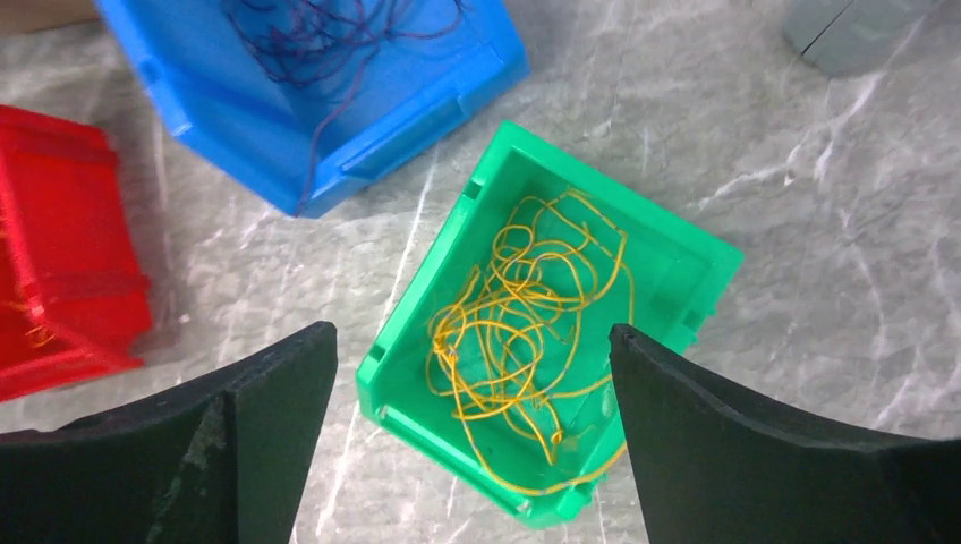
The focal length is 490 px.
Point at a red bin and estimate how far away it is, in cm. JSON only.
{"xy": [75, 311], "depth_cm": 28.6}
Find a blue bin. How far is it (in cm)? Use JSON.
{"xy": [241, 118], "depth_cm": 25.0}
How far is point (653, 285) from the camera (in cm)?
28.3
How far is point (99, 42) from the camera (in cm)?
34.5
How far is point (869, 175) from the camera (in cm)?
26.6
